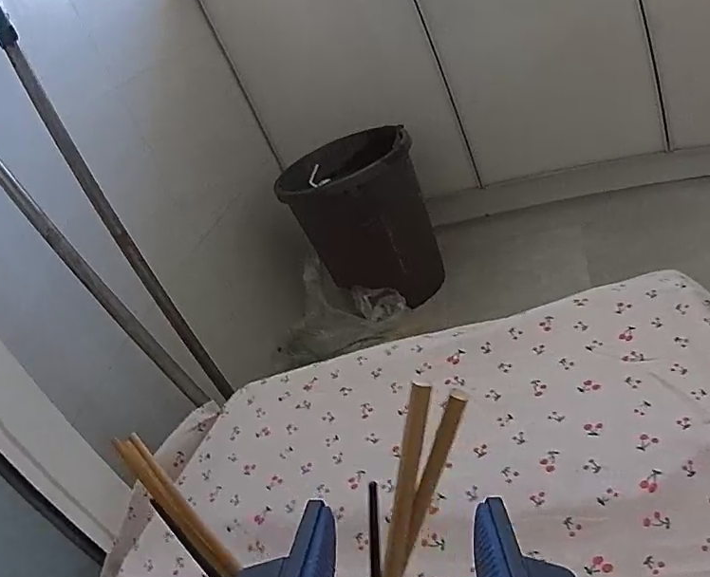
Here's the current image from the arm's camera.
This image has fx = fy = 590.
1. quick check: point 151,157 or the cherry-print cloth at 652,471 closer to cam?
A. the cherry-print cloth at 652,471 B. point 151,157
A. the cherry-print cloth at 652,471
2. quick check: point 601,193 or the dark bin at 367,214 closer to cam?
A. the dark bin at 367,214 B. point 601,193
A. the dark bin at 367,214
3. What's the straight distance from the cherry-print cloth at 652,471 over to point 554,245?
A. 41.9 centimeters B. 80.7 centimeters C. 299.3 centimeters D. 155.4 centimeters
B. 80.7 centimeters
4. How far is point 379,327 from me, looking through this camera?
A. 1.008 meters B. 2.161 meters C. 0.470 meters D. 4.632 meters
A. 1.008 meters
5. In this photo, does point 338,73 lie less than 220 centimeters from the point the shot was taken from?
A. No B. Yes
B. Yes
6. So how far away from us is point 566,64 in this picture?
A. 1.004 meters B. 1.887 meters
A. 1.004 meters
